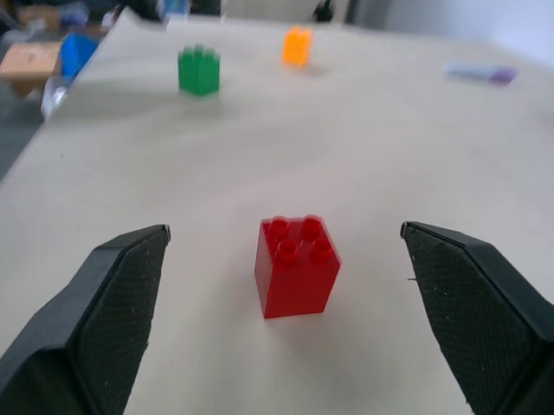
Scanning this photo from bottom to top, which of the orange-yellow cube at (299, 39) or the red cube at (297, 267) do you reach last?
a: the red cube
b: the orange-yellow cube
b
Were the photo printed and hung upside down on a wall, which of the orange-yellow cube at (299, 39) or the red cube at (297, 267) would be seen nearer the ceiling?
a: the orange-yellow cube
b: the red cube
b
